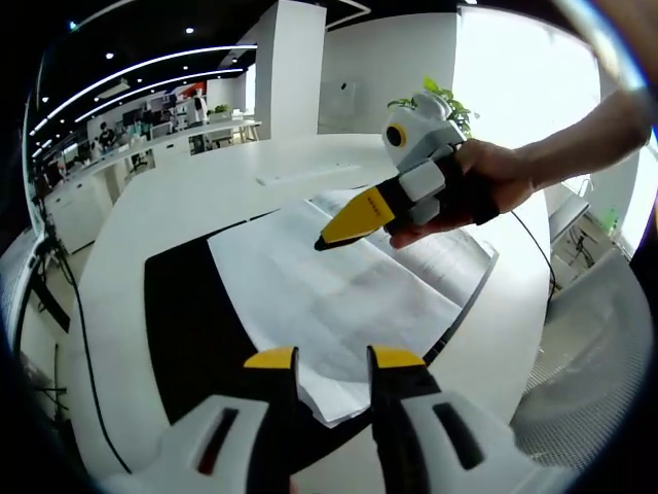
Q1. Give the 3D distance separating point (358,133) and point (477,86). Use cm. Format: JSON
A1. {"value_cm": 188.9}

Q2. Give the pixel coordinates of a white page. Format: JSON
A2. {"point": [308, 298]}

Q3. How far away from the viewer does point (216,100) sit, in cm? Format: JSON
A3. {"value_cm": 481.8}

